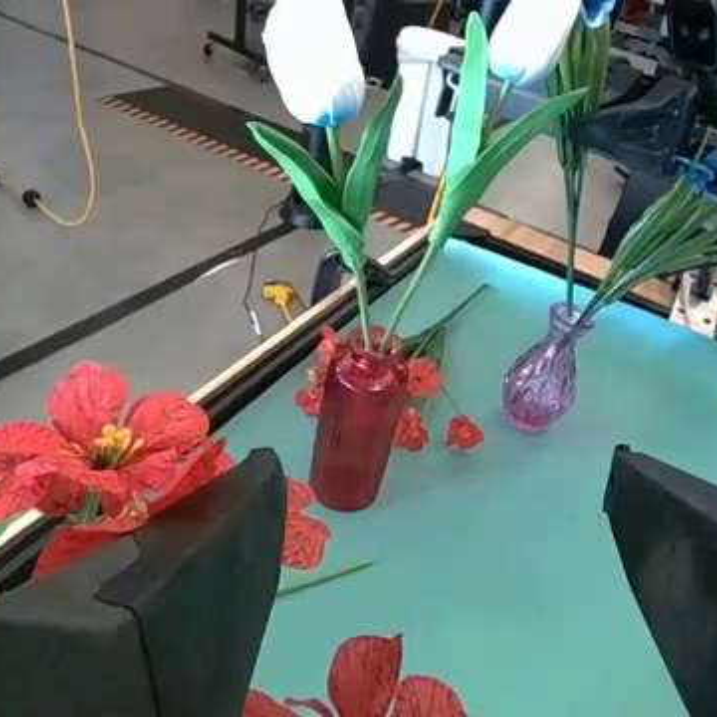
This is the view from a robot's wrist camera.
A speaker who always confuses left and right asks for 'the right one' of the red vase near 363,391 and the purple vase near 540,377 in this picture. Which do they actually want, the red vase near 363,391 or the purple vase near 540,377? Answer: the red vase
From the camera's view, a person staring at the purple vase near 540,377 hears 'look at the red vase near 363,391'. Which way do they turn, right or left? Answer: left
